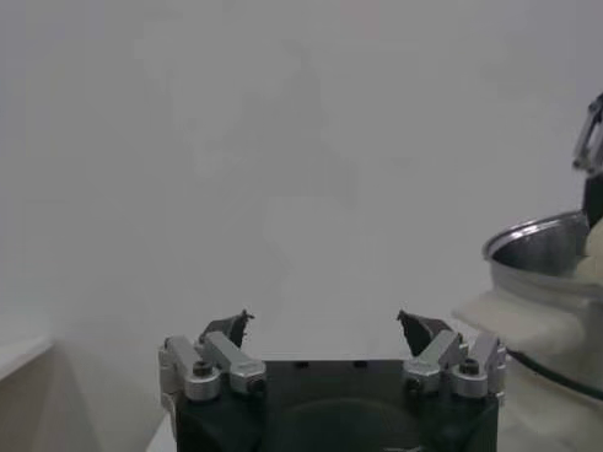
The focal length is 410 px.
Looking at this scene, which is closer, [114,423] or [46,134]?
[46,134]

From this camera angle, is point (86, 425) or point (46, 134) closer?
point (46, 134)

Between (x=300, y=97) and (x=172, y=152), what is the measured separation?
0.217 metres

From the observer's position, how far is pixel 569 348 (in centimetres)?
24.8

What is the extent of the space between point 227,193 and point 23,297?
37.7 cm

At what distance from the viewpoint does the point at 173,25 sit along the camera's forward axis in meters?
0.609

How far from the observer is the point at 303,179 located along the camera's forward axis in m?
0.644

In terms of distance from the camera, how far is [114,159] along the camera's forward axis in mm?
631

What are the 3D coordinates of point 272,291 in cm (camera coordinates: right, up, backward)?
(-4.9, -10.8, -66.8)

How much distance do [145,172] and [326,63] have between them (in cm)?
32.9

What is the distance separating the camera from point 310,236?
0.657m

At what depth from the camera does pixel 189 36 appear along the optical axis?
61.2cm

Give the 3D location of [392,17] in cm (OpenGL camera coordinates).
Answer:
(13.9, 31.8, -61.5)

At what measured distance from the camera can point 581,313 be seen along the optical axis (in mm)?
240

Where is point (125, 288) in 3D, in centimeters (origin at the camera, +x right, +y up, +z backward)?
(-28.7, -10.1, -66.0)

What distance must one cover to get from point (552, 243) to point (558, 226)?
19 millimetres

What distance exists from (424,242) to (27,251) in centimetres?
64.3

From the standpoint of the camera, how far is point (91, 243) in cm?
64.8

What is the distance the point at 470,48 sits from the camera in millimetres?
622

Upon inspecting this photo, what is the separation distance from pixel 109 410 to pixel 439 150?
0.704 metres
